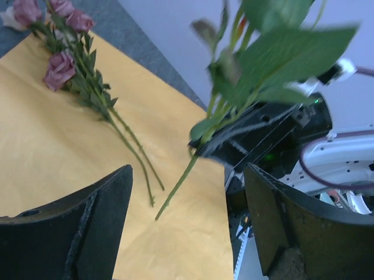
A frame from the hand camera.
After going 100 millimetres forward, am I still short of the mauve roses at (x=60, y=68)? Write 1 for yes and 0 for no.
1
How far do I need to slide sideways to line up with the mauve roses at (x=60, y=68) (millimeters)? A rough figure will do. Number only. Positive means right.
-229
